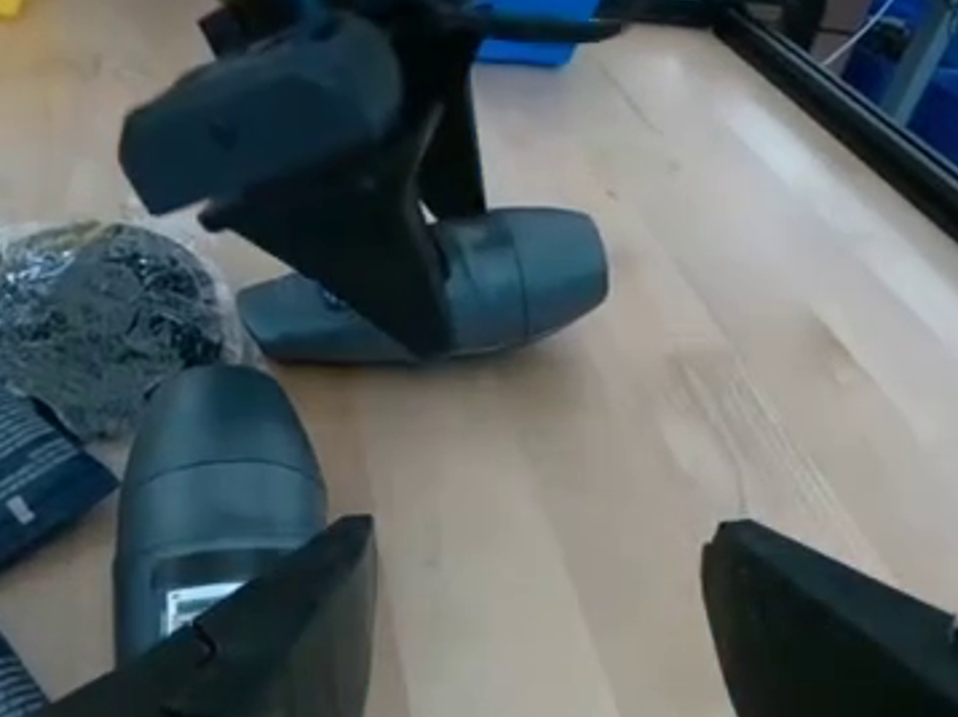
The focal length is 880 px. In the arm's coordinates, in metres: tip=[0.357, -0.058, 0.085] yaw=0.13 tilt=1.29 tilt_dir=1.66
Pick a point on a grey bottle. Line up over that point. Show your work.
Grey bottle: at (210, 490)
Spot straight below the gripper: below the image
Gap right in the image ≈ -0.053 m
Gap up in the image ≈ 0.053 m
Image right, in the arm's axes = (cos(yaw), sin(yaw)) = (cos(0.13), sin(0.13)) = (0.992, 0.130)
Image up, in the arm's axes = (-sin(yaw), cos(yaw)) = (-0.130, 0.992)
Move = gap right × image right + gap up × image up = -0.053 × (0.992, 0.130) + 0.053 × (-0.130, 0.992) = (-0.059, 0.046) m
Target = tip + move = (0.357, -0.058) + (-0.059, 0.046) = (0.298, -0.012) m
Distance to move = √((-0.059)² + 0.046²) = 0.075 m
Already lined up (within 0.02 m)? 0.075 ≥ 0.02, so no
